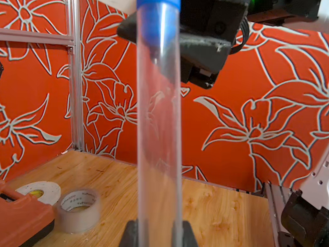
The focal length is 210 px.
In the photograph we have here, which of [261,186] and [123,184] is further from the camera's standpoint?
[261,186]

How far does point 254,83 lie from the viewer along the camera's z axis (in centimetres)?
64.4

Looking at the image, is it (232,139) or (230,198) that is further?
(232,139)

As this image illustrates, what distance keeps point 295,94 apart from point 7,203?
2.512 ft

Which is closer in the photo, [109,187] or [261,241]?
[261,241]

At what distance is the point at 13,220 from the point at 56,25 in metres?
0.590

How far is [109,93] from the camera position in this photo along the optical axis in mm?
831

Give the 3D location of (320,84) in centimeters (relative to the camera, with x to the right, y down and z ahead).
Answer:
(42.9, -10.0, 58.7)

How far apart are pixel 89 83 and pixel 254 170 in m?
0.677

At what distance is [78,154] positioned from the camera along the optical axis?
0.827m

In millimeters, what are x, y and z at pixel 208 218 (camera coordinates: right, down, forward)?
(108, 219, 544)

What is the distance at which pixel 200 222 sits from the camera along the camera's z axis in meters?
0.530

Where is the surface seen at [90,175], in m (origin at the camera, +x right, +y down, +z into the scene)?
(-0.235, 0.154, 0.694)

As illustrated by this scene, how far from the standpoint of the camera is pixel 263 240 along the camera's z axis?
0.492 metres

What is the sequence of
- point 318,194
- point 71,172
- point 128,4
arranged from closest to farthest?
1. point 128,4
2. point 318,194
3. point 71,172

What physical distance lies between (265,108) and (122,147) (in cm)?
54.5

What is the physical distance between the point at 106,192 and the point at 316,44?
68.7 cm

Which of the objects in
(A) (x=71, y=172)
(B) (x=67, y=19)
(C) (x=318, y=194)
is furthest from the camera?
(B) (x=67, y=19)

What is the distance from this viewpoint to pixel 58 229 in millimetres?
485

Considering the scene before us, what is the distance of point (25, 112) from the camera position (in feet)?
2.274

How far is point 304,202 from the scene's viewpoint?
0.380 meters

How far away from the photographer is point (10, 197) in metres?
0.499

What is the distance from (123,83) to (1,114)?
383 millimetres
